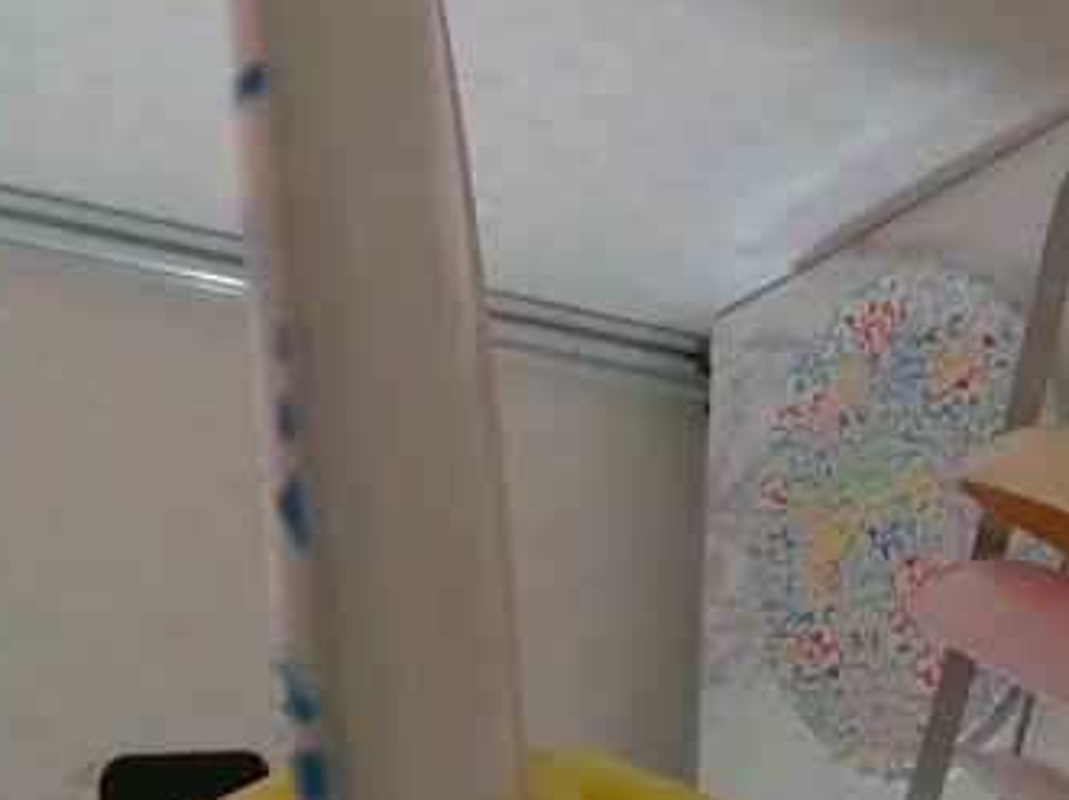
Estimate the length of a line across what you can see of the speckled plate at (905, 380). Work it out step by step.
Real size ≈ 24.8 cm
Edge pixels: (811, 726), (923, 270)
Size in pixels = √((923 - 811)² + (726 - 270)²) = 470 px
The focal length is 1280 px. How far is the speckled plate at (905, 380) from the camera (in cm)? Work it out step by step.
Depth = focal length · real size / size in pixels = 1280 · 24.8 / 470 = 67.5 cm
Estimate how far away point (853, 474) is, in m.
0.687
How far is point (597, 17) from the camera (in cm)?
55.7
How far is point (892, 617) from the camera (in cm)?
63.4
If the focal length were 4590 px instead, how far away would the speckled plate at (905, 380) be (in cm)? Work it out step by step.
Depth = focal length · real size / size in pixels = 4590 · 24.8 / 470 = 242.2 cm
